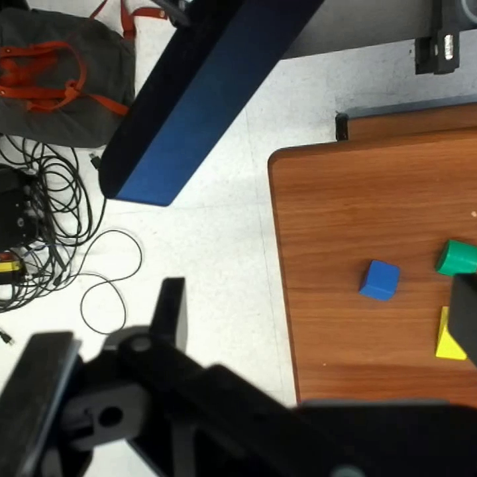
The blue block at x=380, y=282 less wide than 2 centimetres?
nope
